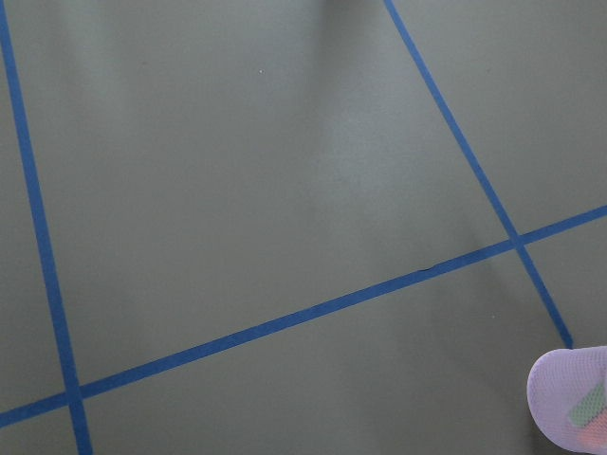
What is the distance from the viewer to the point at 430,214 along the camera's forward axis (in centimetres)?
43.9

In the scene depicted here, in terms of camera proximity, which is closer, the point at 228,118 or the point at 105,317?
the point at 105,317

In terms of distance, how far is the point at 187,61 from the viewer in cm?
46.4

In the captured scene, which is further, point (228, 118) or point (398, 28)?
point (398, 28)

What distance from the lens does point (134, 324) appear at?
0.373 m

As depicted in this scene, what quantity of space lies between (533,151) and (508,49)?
0.130m

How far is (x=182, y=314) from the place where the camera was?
38.0cm

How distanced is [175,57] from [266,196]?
0.583ft

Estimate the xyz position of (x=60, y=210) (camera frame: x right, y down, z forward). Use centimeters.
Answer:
(-24.1, -1.6, 39.7)

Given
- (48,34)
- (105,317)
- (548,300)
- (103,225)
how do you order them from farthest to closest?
(48,34)
(548,300)
(103,225)
(105,317)

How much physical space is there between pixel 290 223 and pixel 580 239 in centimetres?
28.1

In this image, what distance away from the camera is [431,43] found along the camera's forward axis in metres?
0.511

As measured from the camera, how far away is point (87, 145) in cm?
42.1

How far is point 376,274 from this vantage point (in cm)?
41.2

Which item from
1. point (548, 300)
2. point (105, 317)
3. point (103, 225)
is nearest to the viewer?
point (105, 317)

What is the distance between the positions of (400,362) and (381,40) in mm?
338

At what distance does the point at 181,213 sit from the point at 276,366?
15.7cm

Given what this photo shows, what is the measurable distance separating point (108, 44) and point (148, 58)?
0.043 m

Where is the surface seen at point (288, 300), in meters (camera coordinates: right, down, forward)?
(-0.044, 0.061, 0.395)

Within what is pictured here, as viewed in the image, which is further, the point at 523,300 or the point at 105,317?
the point at 523,300

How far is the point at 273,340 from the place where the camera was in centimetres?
38.2

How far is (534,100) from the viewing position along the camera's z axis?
50.1cm

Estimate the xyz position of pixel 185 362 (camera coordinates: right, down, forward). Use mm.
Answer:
(-123, 106, 367)
